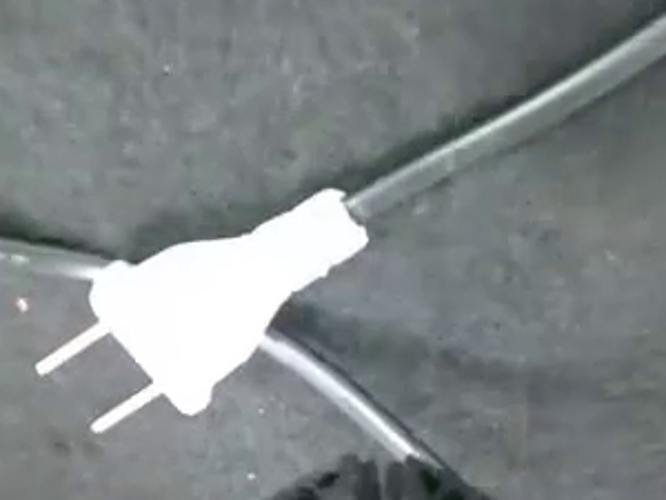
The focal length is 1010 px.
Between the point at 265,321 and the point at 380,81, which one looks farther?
the point at 265,321

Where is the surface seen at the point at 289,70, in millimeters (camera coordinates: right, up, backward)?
(-6, 25, -144)

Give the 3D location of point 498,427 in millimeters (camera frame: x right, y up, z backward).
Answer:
(29, -31, -174)

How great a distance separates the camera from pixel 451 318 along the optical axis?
0.534ft

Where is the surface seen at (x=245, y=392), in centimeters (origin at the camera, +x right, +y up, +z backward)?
(-1.5, -2.4, -17.5)

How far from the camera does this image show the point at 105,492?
7.47 inches

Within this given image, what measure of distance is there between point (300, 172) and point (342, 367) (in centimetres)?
3.7

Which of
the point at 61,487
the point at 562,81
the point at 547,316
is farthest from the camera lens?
the point at 61,487

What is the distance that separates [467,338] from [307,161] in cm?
4.0

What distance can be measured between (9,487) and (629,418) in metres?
0.114

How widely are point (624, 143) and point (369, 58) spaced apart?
0.126 ft

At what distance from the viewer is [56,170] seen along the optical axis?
15.5 cm

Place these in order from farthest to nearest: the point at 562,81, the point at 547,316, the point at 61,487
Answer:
the point at 61,487 > the point at 547,316 > the point at 562,81

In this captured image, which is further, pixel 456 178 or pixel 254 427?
pixel 254 427

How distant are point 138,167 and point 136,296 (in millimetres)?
21

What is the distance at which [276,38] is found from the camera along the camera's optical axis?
5.57 inches

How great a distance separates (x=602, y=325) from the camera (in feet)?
0.528

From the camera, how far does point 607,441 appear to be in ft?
0.570

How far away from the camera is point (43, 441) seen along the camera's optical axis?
0.184m

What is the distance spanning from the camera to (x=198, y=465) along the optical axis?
0.185 meters

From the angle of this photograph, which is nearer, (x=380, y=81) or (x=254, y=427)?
(x=380, y=81)

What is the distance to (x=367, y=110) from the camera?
146 millimetres

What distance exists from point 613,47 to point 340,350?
65 millimetres
